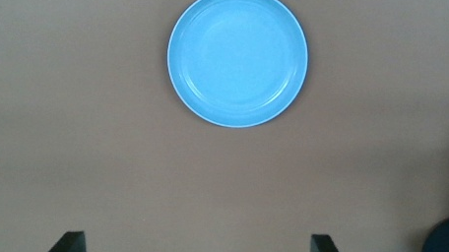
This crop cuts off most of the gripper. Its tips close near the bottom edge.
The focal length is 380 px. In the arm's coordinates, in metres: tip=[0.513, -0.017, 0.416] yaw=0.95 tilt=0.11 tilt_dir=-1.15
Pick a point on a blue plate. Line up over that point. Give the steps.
Blue plate: pixel (238, 48)
Where the gripper would land: (232, 86)
Offset right in the image ≈ 0.010 m
Offset up in the image ≈ 0.055 m
Image right, in the arm's axes = (cos(yaw), sin(yaw)) = (cos(0.95), sin(0.95)) = (0.582, 0.813)
Image up, in the arm's axes = (-sin(yaw), cos(yaw)) = (-0.813, 0.582)
Move = offset right × image right + offset up × image up = 0.010 × (0.582, 0.813) + 0.055 × (-0.813, 0.582) = (-0.039, 0.040) m
New position = tip + move = (0.513, -0.017) + (-0.039, 0.040) = (0.474, 0.023) m
Distance to move = √((-0.039)² + 0.040²) = 0.056 m
Lined up to begin with (within 0.02 m)? 0.056 ≥ 0.02, so no
